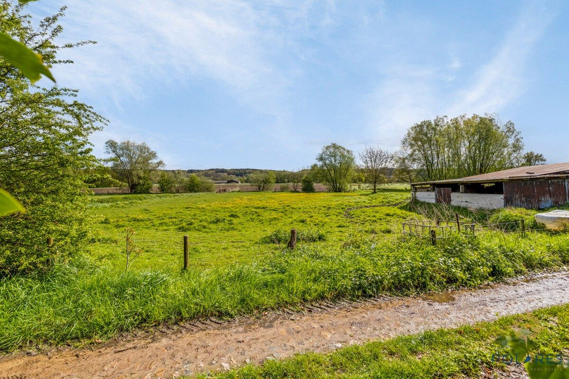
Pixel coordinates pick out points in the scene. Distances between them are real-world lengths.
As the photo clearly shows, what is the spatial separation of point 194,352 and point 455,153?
1634 inches

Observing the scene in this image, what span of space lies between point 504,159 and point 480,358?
131ft

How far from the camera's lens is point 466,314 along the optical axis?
220 inches

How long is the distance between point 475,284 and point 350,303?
11.2ft

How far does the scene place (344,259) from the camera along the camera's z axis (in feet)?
24.9

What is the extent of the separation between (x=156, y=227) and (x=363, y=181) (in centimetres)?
4630

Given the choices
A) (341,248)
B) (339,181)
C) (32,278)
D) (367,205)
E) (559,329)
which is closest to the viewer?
(559,329)

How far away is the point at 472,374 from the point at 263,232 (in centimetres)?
1272

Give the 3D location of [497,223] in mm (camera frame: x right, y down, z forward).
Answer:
(9265, 1477, 12039)

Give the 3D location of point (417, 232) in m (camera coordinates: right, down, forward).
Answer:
(4.67, 1.52, 9.70)

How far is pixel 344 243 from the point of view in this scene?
982 cm

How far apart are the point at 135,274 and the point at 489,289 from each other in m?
8.42

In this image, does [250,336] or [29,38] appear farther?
[29,38]

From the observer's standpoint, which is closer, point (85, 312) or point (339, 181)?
point (85, 312)

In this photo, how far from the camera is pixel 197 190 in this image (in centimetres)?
5497

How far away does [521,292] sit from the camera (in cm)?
646

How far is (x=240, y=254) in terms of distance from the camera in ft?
36.8

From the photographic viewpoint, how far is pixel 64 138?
6500mm

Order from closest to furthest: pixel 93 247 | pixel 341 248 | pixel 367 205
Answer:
pixel 93 247
pixel 341 248
pixel 367 205

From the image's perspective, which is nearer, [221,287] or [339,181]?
[221,287]

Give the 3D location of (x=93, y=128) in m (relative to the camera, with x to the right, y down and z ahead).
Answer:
(-4.89, -1.56, 7.08)

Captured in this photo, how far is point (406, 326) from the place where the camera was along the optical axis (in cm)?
526

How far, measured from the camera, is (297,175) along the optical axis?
2729 inches
